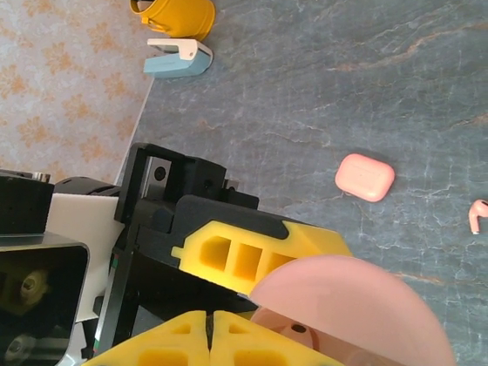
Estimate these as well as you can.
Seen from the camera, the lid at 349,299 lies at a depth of 77 mm.
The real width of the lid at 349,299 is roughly 18 mm.
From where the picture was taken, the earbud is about 321 mm away.
